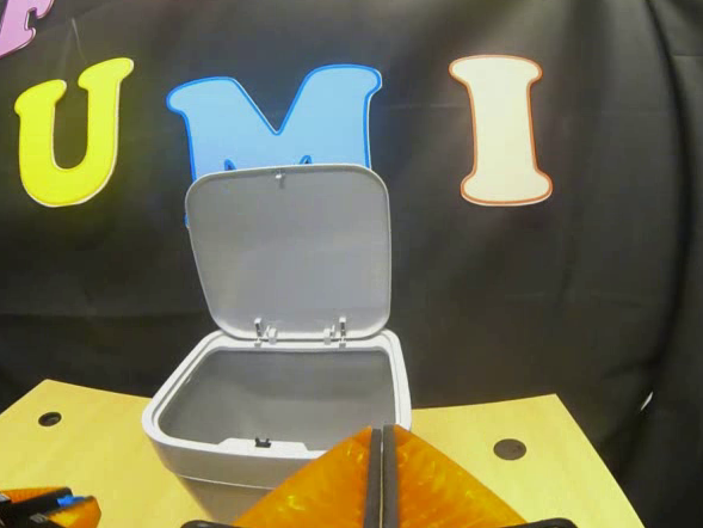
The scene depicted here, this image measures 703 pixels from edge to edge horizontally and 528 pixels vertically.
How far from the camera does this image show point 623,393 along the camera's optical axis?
670 mm

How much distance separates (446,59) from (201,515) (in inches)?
34.43

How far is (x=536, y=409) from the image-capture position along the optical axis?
617 millimetres

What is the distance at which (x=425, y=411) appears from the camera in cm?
65.9

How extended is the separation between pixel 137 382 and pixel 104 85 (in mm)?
664

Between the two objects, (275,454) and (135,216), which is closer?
(275,454)

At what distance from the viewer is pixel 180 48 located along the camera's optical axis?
1.702 ft

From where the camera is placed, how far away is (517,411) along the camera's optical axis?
62.2 cm

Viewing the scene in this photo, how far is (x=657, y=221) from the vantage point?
22.31 inches

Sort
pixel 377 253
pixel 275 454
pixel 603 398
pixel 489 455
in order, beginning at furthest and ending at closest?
1. pixel 603 398
2. pixel 489 455
3. pixel 377 253
4. pixel 275 454

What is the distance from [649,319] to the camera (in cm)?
61.4

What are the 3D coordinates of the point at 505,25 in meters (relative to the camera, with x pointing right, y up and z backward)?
(0.264, 0.493, -0.519)

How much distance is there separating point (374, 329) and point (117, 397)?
62.3 centimetres

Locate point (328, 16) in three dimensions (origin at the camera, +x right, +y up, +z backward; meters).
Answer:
(-0.050, 0.476, -0.518)

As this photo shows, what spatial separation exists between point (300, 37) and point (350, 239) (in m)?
0.446

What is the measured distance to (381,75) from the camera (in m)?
0.552

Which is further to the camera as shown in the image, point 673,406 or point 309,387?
point 673,406

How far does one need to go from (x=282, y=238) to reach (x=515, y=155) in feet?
1.480

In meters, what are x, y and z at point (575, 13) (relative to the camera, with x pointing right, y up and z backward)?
(0.424, 0.569, -0.494)

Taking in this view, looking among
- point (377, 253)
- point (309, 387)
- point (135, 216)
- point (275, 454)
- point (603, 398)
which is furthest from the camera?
point (603, 398)

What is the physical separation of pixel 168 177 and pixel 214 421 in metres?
0.452

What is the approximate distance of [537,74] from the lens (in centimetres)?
54.3

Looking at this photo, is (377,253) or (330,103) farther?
(330,103)
